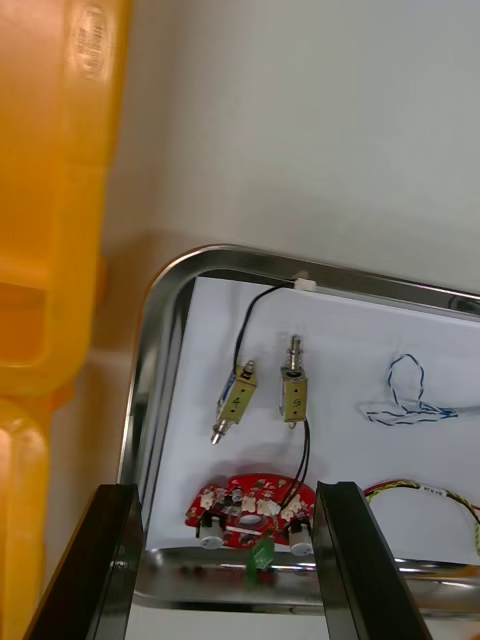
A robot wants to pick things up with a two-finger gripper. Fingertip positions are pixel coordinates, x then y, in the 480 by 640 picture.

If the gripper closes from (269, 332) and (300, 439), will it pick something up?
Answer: Yes

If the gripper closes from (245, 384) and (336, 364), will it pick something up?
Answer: No

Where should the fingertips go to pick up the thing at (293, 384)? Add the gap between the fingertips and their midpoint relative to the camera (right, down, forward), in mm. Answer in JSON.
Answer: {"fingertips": [[270, 340], [307, 431]], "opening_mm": 72, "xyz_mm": [36, 48, 240]}

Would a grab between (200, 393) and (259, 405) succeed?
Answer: Yes

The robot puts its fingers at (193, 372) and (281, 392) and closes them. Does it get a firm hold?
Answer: No

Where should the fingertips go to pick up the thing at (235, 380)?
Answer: [[202, 391], [261, 401]]

